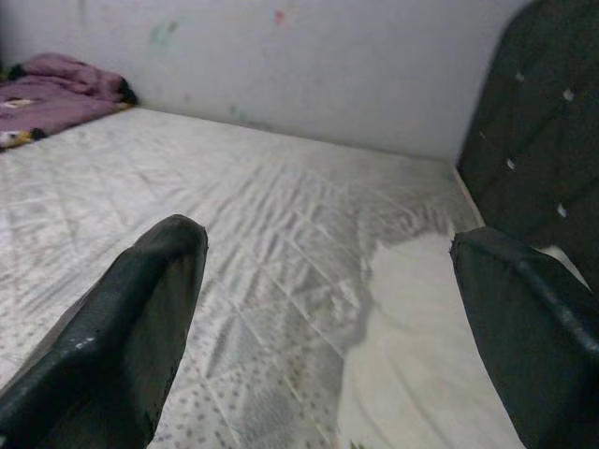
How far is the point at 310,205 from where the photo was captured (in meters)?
0.962

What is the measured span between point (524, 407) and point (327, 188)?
99.6 cm

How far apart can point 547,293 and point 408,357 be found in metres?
0.361

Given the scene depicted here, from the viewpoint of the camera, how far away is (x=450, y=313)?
0.429 meters

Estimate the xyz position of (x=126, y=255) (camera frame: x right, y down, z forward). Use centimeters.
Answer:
(-3.3, 0.7, 7.1)

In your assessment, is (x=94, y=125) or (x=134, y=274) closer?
(x=134, y=274)

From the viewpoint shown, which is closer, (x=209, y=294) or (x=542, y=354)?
(x=542, y=354)

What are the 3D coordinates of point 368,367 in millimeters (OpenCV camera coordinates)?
(74, 162, 416)

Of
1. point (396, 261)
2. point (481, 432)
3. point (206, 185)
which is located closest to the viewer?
point (481, 432)

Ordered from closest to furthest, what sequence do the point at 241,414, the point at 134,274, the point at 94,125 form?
the point at 134,274 → the point at 241,414 → the point at 94,125

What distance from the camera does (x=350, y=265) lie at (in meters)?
0.770

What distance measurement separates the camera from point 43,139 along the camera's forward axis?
1.117m

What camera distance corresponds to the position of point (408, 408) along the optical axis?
344 millimetres

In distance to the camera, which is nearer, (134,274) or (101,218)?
(134,274)

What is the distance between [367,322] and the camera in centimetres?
49.4

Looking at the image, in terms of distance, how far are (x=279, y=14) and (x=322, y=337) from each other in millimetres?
1099

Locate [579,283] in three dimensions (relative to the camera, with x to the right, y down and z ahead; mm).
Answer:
(50, 12, 69)

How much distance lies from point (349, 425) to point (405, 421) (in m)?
0.059

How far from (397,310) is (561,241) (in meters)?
0.375

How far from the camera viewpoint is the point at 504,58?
1.088 m

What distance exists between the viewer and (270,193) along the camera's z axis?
0.994m

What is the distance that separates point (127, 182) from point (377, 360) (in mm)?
777

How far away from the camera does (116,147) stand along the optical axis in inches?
44.39
